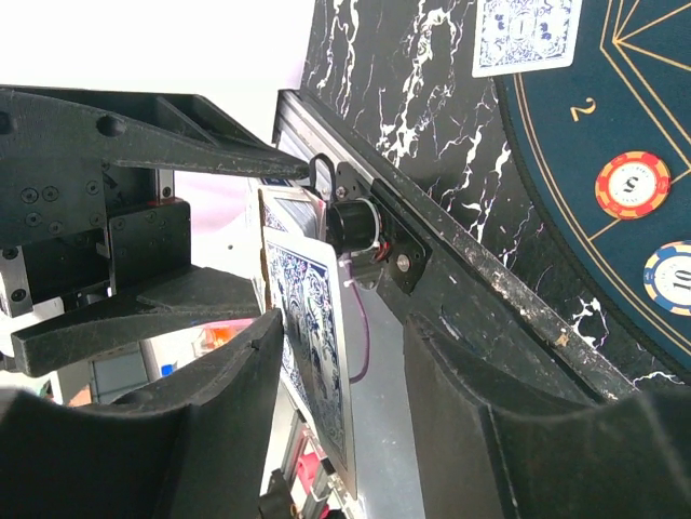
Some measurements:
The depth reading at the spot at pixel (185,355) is 31.5 inches.
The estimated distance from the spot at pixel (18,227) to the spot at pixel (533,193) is 12.8 inches.
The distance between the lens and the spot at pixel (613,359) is 11.9 inches.
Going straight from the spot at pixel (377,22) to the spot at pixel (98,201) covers 15.4 inches.
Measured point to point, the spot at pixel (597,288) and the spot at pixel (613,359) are 2.1 inches apart.
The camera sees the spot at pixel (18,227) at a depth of 6.5 inches.
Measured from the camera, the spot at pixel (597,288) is 11.8 inches away.
